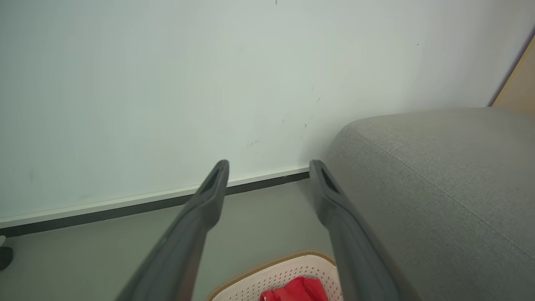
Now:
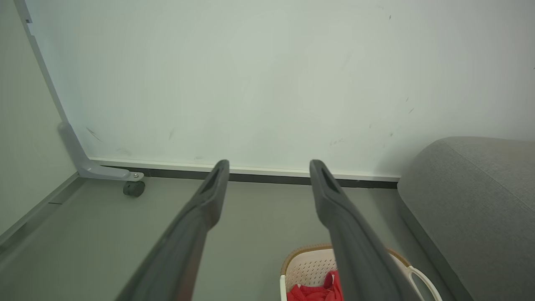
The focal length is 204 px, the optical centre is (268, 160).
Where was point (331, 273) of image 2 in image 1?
[263, 295]
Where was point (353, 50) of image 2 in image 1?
[244, 41]
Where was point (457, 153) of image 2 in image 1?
[363, 136]
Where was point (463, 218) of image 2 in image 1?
[379, 200]
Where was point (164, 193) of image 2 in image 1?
[48, 253]
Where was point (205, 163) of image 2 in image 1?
[97, 201]
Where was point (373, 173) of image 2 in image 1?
[298, 165]
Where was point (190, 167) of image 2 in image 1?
[78, 210]
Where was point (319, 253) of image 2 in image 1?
[248, 279]
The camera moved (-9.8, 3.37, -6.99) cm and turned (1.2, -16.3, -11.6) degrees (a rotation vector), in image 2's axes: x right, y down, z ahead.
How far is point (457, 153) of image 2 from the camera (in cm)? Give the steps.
In image 1: (363, 136)
Lens distortion: too large to triangulate
Depth by eye ≈ 52.9 cm
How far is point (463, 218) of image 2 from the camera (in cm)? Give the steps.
In image 1: (379, 200)
Lens distortion: too large to triangulate
Depth by eye ≈ 47.0 cm
